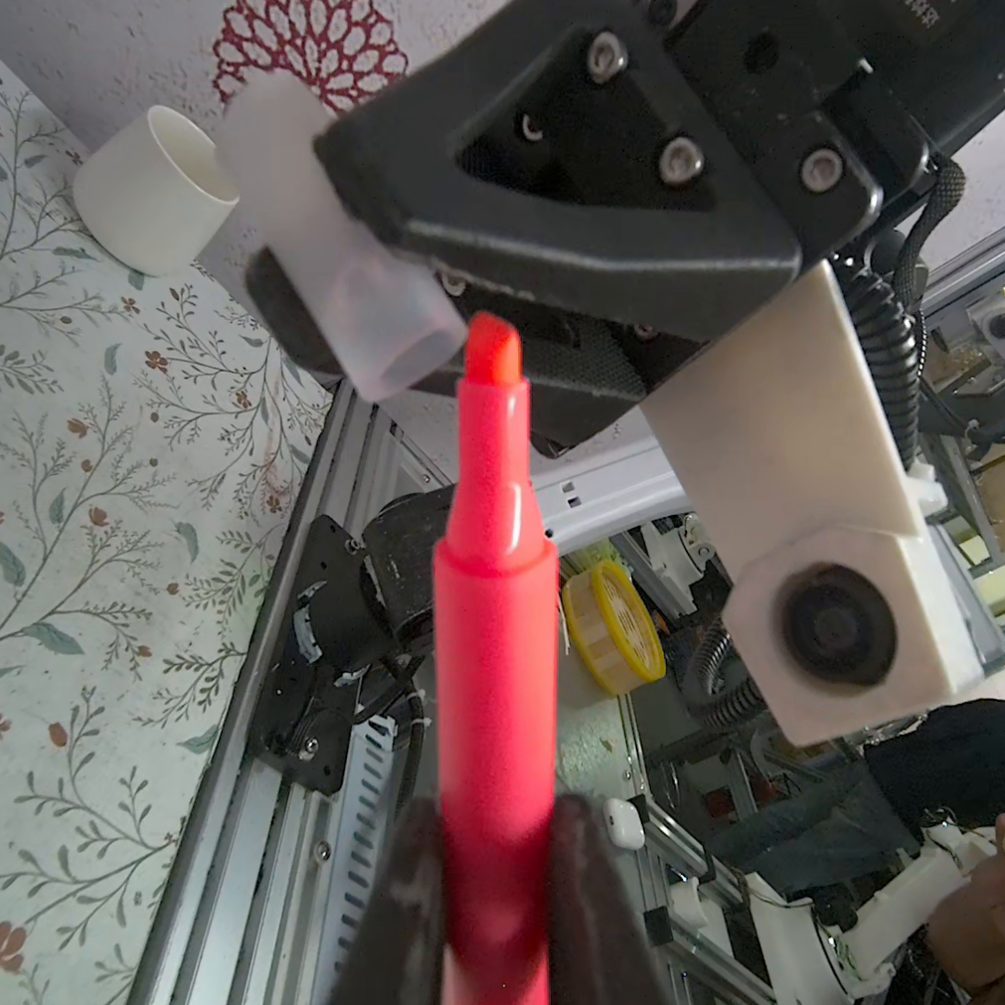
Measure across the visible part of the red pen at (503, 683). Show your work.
Actual span ≈ 1.5 cm
Opposite edges: (437, 683), (555, 683)
Apparent span = 555 − 437 = 118 px
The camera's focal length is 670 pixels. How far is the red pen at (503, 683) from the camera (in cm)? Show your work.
Depth = focal length × actual span ÷ apparent span = 670 × 1.5 ÷ 118 = 8.5 cm
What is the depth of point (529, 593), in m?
0.08
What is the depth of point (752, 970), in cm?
82.1
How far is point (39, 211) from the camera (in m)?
0.47
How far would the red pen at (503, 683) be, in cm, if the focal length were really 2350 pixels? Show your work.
Depth = focal length × actual span ÷ apparent span = 2350 × 1.5 ÷ 118 = 29.9 cm
